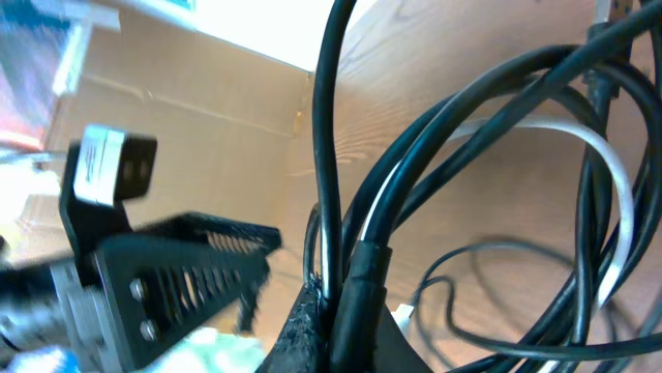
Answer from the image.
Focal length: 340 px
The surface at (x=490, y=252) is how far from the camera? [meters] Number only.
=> 0.282
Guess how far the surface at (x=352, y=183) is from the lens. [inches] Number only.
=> 22.4
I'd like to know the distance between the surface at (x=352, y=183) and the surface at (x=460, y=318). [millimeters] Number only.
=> 309
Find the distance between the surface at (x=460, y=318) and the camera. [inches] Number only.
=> 11.6
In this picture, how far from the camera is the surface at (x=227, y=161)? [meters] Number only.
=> 0.955
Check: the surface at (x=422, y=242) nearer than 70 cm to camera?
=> Yes.
